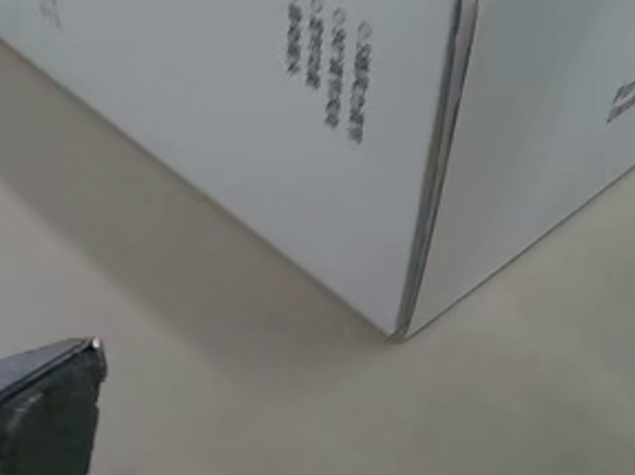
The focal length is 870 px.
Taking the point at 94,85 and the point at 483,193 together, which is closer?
the point at 483,193

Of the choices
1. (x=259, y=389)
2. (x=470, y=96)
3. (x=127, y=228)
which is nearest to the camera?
(x=470, y=96)

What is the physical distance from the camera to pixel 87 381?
0.095m

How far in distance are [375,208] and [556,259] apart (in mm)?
70

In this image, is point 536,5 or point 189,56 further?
point 189,56

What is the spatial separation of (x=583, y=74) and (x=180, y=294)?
10.5 centimetres

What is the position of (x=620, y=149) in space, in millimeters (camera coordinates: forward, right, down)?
(241, 84, -25)

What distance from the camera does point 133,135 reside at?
0.247 m

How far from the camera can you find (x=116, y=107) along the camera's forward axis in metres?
0.245

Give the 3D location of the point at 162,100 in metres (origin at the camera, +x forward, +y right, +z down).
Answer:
(0.225, -0.039, -0.034)

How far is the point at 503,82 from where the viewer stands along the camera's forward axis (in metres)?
0.165

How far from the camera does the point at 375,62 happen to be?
0.535ft

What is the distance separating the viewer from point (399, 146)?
0.168 metres

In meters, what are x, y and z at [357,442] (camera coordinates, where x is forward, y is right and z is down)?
(0.178, 0.008, 0.043)

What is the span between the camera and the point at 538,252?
22.8 centimetres

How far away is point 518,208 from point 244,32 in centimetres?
7.5

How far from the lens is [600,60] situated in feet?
0.637

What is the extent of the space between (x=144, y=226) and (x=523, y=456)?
111 mm

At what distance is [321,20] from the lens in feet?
0.552

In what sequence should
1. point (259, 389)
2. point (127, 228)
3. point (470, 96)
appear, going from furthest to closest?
point (127, 228), point (259, 389), point (470, 96)

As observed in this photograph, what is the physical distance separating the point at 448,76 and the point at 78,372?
8.8 cm

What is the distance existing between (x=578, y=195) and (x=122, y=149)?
0.416ft

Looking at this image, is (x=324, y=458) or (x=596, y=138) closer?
(x=324, y=458)
